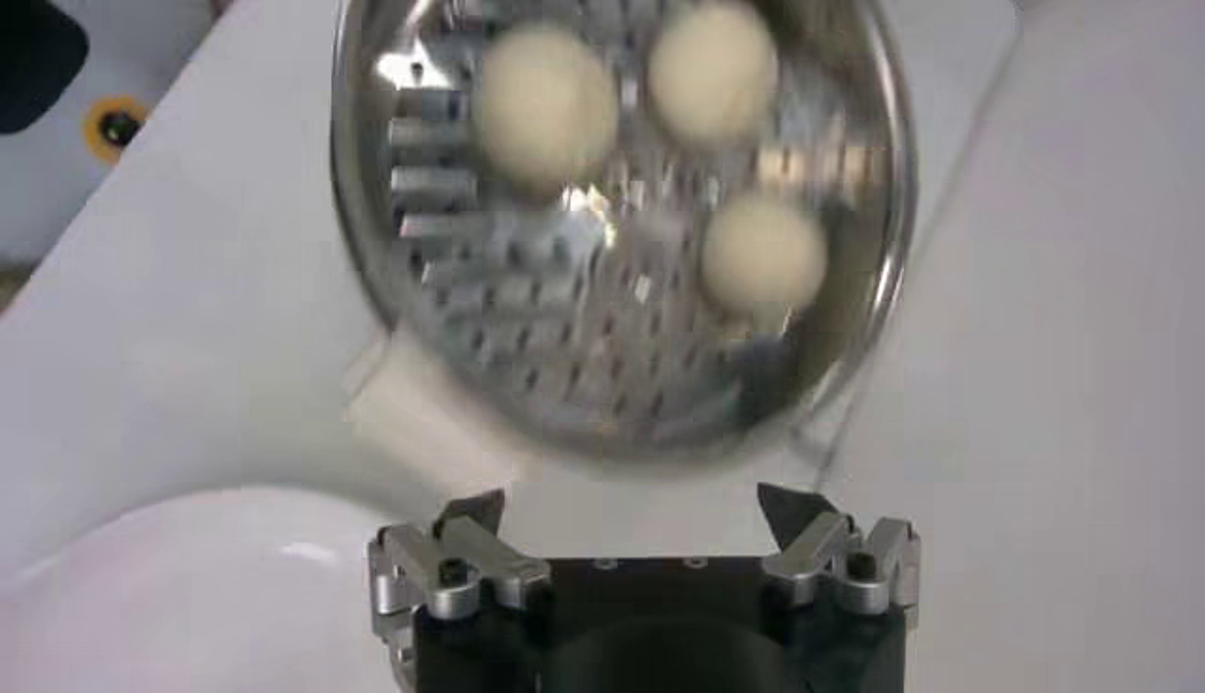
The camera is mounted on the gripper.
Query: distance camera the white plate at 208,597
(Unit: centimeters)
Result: 39.4 centimeters.
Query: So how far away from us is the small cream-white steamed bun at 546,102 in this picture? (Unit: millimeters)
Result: 284 millimeters.
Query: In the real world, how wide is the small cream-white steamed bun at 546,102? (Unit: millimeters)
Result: 73 millimeters.
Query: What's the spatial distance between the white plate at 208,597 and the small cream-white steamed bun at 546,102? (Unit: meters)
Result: 0.371 meters.
